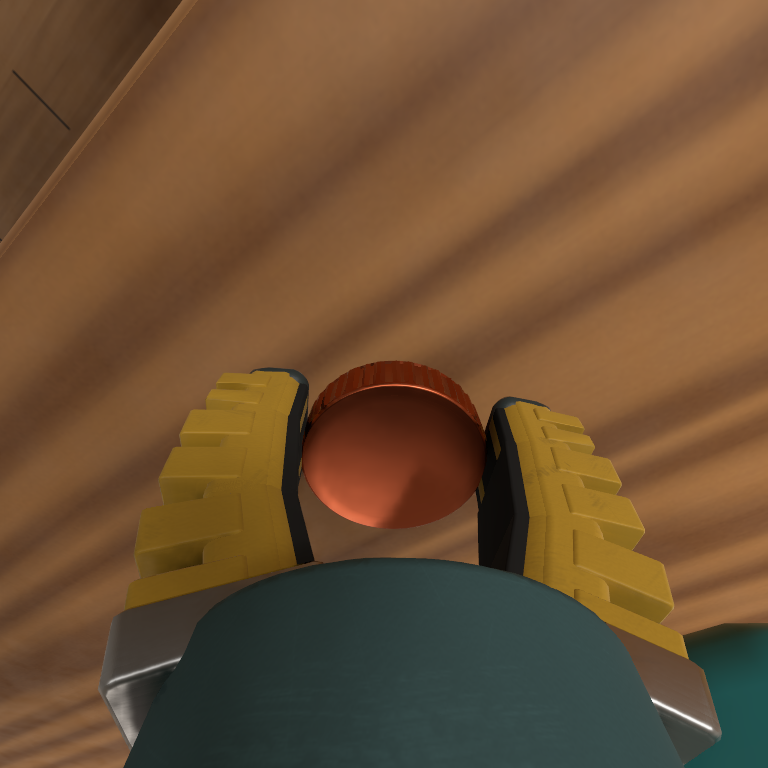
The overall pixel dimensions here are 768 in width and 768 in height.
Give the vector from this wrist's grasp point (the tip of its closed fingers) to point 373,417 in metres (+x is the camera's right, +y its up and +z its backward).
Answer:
(-0.007, 0.009, 0.009)

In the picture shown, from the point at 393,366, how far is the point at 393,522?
0.179 ft

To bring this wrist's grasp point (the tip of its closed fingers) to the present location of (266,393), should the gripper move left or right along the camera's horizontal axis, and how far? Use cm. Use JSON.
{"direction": "left", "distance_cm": 3.5}

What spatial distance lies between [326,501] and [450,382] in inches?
2.19

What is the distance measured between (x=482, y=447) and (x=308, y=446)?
52 millimetres

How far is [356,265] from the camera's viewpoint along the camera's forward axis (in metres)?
0.155

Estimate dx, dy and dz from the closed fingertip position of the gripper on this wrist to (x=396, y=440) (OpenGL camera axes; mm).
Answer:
(0, 1, 5)

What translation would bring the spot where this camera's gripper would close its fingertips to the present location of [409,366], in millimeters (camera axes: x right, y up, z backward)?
(4, 23, 6)

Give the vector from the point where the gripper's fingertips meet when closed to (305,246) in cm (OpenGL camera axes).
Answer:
(-3.5, 7.3, -3.5)

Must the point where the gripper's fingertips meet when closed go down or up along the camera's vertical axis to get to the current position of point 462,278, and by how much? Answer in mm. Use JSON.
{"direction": "up", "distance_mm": 62}

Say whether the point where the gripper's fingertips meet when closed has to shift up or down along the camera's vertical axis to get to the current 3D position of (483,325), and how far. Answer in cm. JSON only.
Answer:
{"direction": "up", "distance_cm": 4.4}

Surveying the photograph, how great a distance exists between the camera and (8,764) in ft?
1.525

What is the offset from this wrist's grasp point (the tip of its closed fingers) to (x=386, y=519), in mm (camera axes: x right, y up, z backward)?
(-3, -28, -10)

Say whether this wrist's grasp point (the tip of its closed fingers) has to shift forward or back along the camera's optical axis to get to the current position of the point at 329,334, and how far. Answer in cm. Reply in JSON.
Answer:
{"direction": "forward", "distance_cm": 5.4}

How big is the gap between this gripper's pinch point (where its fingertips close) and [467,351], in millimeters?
74

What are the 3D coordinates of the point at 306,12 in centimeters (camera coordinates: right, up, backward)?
(-2.4, 11.5, -11.7)

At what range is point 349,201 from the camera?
143 mm

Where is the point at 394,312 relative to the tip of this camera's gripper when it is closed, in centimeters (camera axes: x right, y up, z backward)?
(0.1, 4.9, -4.8)

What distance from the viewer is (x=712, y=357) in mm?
173

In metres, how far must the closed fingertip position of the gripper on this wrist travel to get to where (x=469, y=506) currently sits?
0.129
